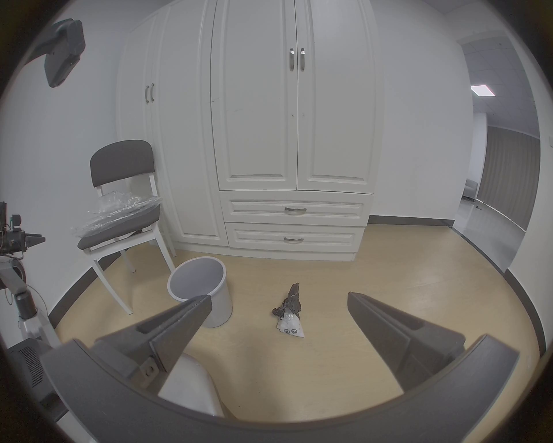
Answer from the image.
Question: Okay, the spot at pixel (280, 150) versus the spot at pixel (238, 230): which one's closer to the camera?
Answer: spot at pixel (280, 150)

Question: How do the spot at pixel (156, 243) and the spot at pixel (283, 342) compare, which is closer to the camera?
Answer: spot at pixel (283, 342)

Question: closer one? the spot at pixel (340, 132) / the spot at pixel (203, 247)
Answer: spot at pixel (340, 132)

